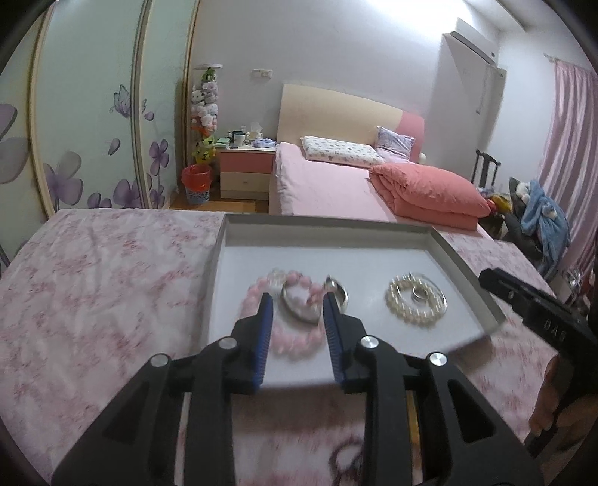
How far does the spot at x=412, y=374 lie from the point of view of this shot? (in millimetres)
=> 63 mm
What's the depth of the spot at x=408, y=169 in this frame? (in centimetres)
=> 116.6 cm
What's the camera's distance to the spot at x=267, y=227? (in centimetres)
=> 28.9 cm
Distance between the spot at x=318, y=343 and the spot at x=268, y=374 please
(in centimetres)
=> 5.3 cm
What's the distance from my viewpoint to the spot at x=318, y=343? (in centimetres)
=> 18.8 cm
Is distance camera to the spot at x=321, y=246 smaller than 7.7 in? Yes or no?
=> No
